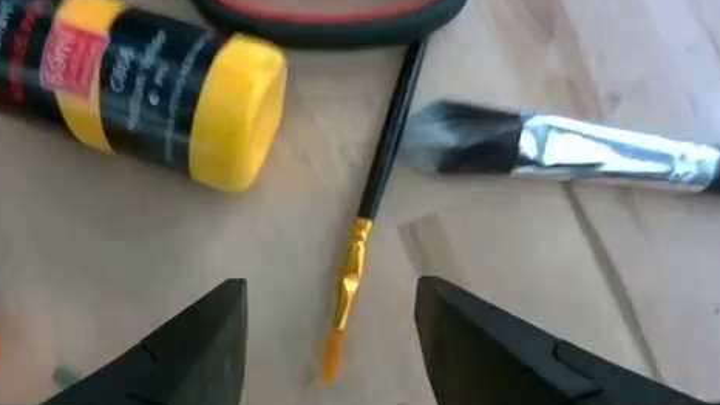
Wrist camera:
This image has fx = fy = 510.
Are my fingertips within 4 cm of the gold-orange ferrule at 346,279? Reply YES or NO. -> YES
Is the yellow paint tube at 67,59 on the gripper's right or left side? Use a full sentence. -> Horizontally, the yellow paint tube at 67,59 is offset from the gripper to the left.
To have my jaws aim straight at the yellow paint tube at 67,59, which way in my camera view: up or down? Use a full sentence. -> As shown by the wrist cam, the gripper reaches the yellow paint tube at 67,59 in aim by moving up.
Approach-axis distance from fingertips to the yellow paint tube at 67,59, please. Measure in cm. Use a full sentence. -> Moving straight along its axis, the tool tip reaches the level of the yellow paint tube at 67,59 after 1.2 cm.
